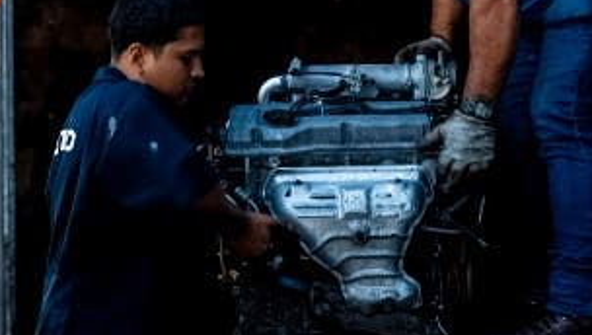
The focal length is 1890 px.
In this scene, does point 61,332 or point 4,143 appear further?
point 4,143

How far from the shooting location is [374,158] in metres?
5.39

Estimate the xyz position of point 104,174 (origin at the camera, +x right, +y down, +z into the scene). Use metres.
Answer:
(-0.43, 0.02, 4.29)

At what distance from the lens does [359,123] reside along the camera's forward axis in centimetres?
541

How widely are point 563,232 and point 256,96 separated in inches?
77.1

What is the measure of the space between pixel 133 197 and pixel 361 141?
1.26m

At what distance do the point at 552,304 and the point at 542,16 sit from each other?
0.86 m

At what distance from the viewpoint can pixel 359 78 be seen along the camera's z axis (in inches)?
221

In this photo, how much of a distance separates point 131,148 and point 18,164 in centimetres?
146

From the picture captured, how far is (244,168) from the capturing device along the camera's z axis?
219 inches

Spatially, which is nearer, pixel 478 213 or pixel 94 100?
pixel 94 100

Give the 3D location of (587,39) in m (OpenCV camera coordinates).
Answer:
(0.81, -0.35, 5.20)

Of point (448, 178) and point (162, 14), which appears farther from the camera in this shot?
point (448, 178)

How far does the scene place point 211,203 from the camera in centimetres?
442

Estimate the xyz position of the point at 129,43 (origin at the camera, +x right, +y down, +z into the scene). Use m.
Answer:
(-0.40, -0.29, 4.49)

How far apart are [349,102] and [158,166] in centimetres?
140

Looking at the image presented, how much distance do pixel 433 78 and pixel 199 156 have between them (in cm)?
137

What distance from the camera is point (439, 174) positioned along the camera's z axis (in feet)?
17.3

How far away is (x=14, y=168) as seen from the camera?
5.61 m

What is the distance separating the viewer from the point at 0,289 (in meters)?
5.59

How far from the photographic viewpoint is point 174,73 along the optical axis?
4527 mm
